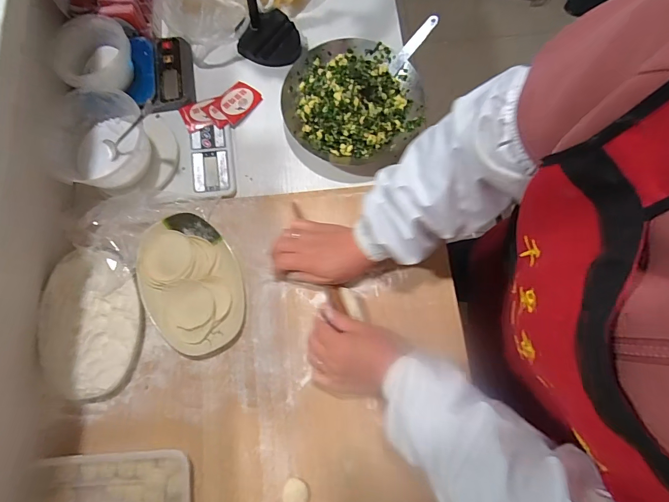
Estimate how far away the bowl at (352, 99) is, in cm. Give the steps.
Endpoints: (281, 107), (423, 107)
Real span ≈ 22.8 cm
Span in pixels = 423 − 281 = 142 px
Focal length ≈ 380 px
Distance = focal length × real span / span in pixels = 380 × 22.8 / 142 = 61.0 cm
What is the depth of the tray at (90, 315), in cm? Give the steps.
Endpoints: (89, 248), (89, 403)
Real span ≈ 21.3 cm
Span in pixels = 403 − 248 = 155 px
Distance = focal length × real span / span in pixels = 380 × 21.3 / 155 = 52.2 cm
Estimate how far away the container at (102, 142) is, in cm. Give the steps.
Endpoints: (45, 147), (151, 147)
Real span ≈ 15.9 cm
Span in pixels = 151 − 45 = 106 px
Distance = focal length × real span / span in pixels = 380 × 15.9 / 106 = 57.0 cm
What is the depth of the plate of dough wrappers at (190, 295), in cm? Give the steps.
Endpoints: (190, 213), (190, 358)
Real span ≈ 20.8 cm
Span in pixels = 358 − 213 = 145 px
Distance = focal length × real span / span in pixels = 380 × 20.8 / 145 = 54.5 cm
